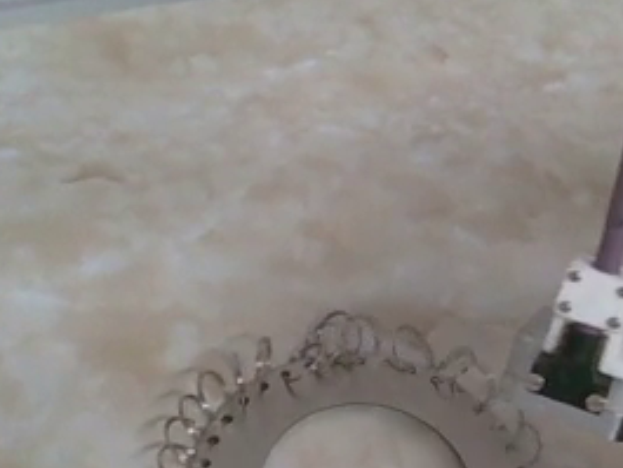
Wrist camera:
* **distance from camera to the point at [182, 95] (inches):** 20.0
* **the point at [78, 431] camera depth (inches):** 14.4
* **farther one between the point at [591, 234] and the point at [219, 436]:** point at [591, 234]
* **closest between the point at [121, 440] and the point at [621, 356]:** point at [621, 356]
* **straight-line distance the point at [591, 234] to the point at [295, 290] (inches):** 6.7
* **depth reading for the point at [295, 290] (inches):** 17.0
